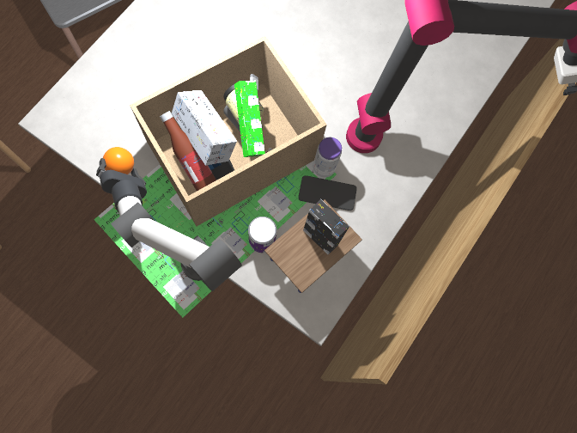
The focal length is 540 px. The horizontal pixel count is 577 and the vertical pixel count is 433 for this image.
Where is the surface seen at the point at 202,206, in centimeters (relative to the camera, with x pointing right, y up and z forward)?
(-22.1, 2.5, 137.6)

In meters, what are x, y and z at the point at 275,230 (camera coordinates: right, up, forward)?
(-0.035, -0.036, 1.391)

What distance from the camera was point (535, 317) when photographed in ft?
7.873

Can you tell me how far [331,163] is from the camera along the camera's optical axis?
1.455 meters

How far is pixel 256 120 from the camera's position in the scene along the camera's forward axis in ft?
4.555

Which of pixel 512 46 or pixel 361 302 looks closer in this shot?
pixel 512 46

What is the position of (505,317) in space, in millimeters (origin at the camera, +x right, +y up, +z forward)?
(936, -436, 2392)

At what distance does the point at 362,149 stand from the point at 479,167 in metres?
0.592

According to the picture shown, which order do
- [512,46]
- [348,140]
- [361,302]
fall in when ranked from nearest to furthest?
[348,140]
[512,46]
[361,302]

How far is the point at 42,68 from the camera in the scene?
2.612 meters

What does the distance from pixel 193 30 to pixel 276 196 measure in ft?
1.975

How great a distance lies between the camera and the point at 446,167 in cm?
257.9

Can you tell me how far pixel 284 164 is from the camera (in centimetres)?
145.2

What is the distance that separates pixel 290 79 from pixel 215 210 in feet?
1.316

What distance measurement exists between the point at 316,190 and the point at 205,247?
0.560 m

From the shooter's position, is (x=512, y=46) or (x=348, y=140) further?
(x=512, y=46)

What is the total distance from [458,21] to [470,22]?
0.030 metres

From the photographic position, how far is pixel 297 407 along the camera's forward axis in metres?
2.235

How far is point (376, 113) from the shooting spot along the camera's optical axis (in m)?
1.399

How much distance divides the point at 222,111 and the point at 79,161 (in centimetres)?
44.0

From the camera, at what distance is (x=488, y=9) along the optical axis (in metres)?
1.085

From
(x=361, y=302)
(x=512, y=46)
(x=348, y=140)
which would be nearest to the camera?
(x=348, y=140)

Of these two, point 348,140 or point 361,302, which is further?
point 361,302
